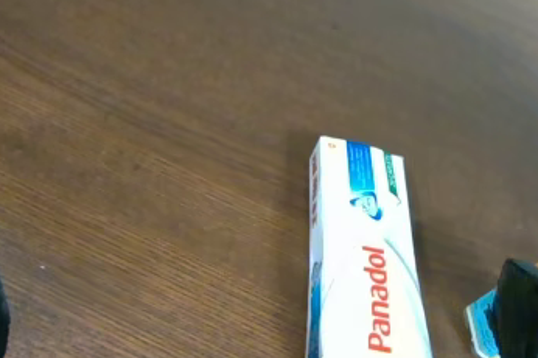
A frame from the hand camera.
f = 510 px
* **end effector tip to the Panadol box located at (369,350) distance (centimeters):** 13.7
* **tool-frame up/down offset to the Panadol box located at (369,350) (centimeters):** down 10.7
